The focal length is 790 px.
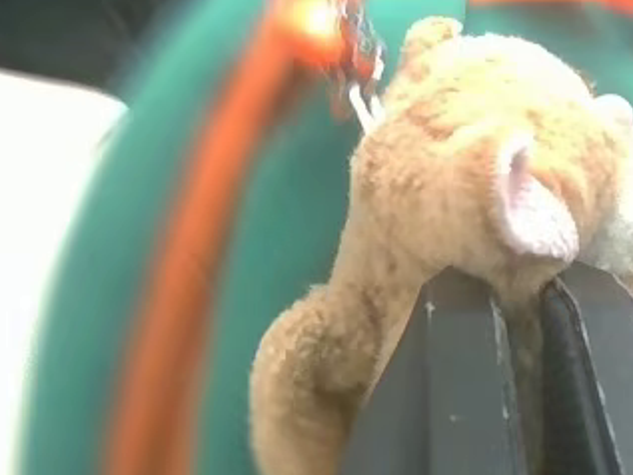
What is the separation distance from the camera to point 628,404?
6.5 centimetres

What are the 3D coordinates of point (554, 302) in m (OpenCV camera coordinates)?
(0.025, 0.007, 0.080)

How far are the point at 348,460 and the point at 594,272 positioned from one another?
0.116ft

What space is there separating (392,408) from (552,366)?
0.063 feet

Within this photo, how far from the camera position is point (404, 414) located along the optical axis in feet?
0.228

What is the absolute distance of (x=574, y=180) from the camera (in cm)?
9.0

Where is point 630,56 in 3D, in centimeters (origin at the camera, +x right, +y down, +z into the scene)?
(6.7, -3.9, 16.2)

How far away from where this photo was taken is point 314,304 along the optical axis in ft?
0.344

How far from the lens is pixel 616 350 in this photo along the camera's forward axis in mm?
70

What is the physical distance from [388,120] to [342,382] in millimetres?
34

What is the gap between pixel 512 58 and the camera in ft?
0.345

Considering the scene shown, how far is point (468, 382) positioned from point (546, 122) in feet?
0.134

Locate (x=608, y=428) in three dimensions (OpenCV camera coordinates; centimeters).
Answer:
(2.4, 1.6, 6.3)

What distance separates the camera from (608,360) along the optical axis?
0.069 m

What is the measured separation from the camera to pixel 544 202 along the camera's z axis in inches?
3.42

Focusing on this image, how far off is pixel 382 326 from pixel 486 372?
0.029 m

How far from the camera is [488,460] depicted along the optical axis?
6.1cm
